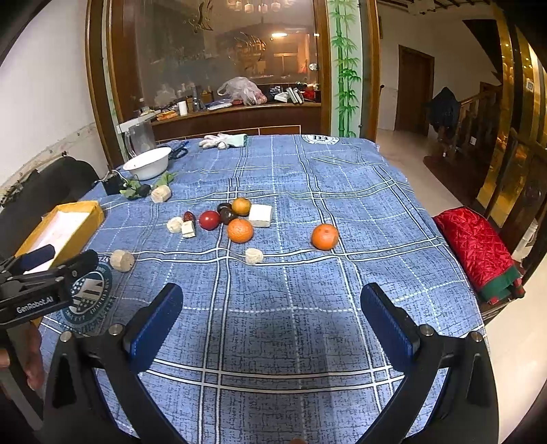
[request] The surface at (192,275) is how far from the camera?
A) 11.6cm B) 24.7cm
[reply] B
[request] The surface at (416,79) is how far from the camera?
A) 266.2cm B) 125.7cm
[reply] A
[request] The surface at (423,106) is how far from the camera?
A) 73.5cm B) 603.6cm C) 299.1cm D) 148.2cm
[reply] C
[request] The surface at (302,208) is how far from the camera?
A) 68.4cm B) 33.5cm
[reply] B
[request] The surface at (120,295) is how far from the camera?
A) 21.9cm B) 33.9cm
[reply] A
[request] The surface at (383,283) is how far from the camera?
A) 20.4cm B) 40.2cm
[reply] A
